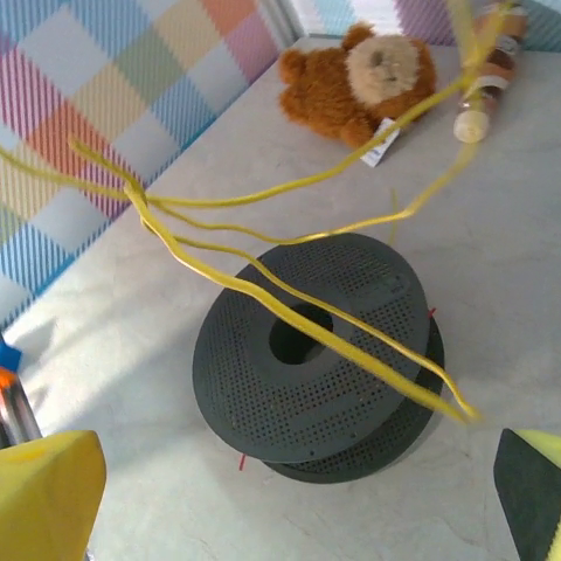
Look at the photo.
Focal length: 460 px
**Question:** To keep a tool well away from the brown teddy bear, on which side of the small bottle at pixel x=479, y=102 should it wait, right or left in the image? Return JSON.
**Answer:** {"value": "right"}

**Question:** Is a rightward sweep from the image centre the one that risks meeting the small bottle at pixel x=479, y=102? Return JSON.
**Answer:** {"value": "yes"}

